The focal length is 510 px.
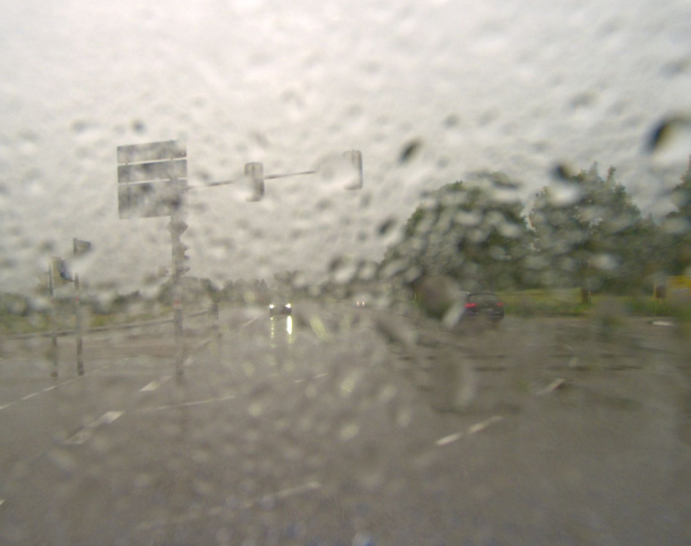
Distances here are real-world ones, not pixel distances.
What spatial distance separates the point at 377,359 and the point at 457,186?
44.3 m

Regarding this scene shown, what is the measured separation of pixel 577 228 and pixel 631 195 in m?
3.32

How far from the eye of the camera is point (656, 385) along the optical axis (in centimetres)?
894

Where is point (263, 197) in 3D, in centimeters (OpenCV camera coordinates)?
(-294, -250, 1703)

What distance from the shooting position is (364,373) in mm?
10487

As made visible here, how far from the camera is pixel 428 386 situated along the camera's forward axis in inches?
353

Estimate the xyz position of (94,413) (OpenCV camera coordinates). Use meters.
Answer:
(-3.73, 2.07, 6.86)

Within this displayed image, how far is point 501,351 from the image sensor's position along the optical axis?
1375 centimetres

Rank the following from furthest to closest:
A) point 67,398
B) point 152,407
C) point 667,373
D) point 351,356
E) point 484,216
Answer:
point 484,216
point 351,356
point 667,373
point 67,398
point 152,407

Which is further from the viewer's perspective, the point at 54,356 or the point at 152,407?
the point at 54,356

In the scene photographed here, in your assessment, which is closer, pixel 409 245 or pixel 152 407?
pixel 152 407

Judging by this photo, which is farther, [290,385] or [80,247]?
[80,247]

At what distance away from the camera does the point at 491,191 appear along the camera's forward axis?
42429 millimetres

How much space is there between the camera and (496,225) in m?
42.3

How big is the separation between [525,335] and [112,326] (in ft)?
81.6

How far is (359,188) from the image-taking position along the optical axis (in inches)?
682

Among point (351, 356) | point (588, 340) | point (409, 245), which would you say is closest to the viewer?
point (351, 356)

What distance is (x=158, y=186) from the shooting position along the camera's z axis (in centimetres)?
1672

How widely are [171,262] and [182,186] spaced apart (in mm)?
2693

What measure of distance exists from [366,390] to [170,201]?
11.3 meters

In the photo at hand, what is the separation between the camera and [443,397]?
26.4ft

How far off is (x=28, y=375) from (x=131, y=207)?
789 cm

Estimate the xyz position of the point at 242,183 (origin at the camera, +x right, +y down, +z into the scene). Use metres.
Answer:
(-3.55, -2.92, 16.62)
